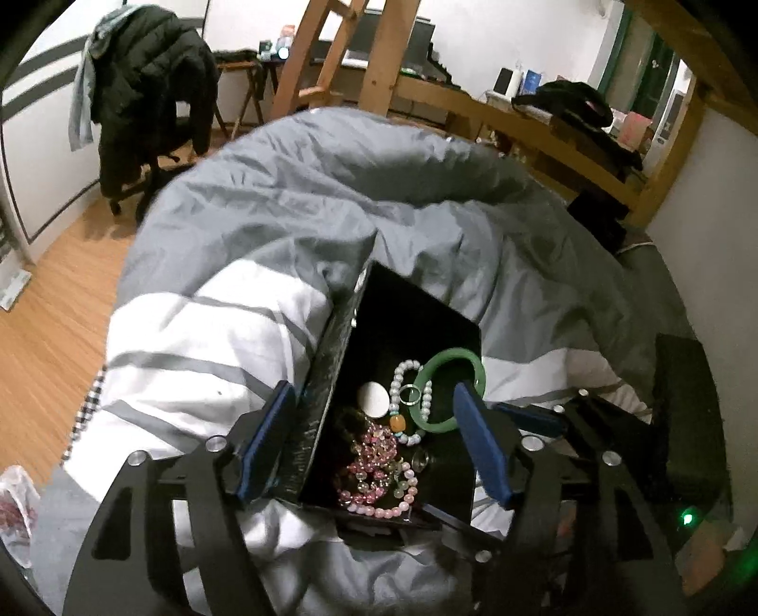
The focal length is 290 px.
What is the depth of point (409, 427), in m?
0.238
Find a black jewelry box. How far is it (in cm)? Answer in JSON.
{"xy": [407, 322], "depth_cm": 25.3}
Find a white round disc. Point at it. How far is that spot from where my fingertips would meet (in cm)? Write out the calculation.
Where the fingertips would meet: pixel (375, 391), depth ~ 13.1 cm
White round disc: pixel (374, 399), depth ~ 23.3 cm
Forward = object depth - fingertip depth = 23.3 - 13.1 = 10.2 cm
Right of the fingertips ~ -0.1 cm
Down from the fingertips ~ 3.4 cm
Straight-line distance = sqrt(forward**2 + right**2 + down**2) = sqrt(10.2**2 + (-0.1)**2 + 3.4**2) = 10.8 cm
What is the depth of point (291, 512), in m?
0.147
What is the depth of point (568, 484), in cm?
6.1
